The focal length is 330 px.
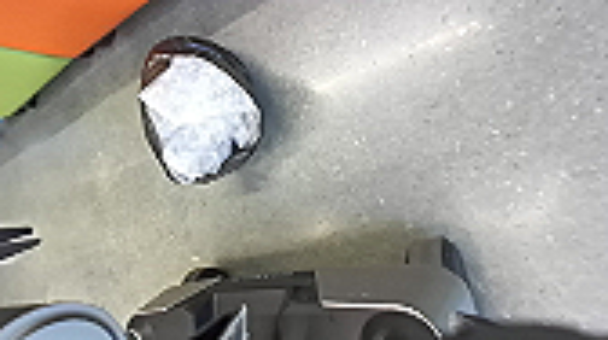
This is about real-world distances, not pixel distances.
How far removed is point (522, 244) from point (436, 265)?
18.8 cm

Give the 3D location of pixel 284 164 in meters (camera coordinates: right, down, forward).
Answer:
(-0.045, -0.014, 0.777)

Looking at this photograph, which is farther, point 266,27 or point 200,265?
point 200,265

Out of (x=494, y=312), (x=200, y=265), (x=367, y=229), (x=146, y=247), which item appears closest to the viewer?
(x=494, y=312)

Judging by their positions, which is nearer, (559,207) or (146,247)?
(559,207)

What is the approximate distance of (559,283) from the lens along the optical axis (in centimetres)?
52.1

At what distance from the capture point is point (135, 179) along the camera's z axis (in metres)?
1.083

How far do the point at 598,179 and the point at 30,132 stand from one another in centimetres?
193.6

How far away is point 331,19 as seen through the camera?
69.5 cm

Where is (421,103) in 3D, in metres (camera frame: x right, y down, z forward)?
(0.224, -0.127, 0.617)

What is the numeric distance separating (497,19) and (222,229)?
76.9 cm

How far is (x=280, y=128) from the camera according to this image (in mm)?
774

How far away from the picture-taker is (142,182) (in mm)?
1062

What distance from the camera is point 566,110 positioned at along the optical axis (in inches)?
20.00

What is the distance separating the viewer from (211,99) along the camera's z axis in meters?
0.618

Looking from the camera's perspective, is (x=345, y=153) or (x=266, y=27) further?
(x=266, y=27)

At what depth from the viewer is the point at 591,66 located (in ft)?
1.607

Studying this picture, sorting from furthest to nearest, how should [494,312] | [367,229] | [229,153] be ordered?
[229,153] > [367,229] > [494,312]

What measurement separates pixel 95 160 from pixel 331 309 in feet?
3.720

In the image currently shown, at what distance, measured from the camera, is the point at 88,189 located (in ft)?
4.072

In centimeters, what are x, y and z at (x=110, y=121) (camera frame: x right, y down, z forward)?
(-66.9, -17.1, 113.4)

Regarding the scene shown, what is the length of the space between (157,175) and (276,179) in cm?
45.4

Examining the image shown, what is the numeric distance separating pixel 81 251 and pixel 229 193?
33.62 inches
